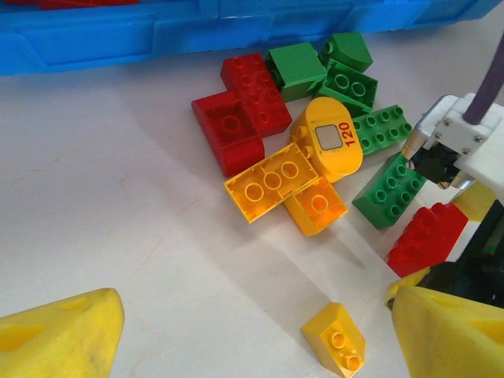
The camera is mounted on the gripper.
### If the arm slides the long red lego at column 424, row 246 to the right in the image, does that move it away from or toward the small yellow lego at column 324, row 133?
away from

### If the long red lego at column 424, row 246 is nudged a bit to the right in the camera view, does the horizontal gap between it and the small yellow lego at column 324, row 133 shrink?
no

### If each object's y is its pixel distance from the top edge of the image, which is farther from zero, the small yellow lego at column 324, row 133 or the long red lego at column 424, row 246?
the long red lego

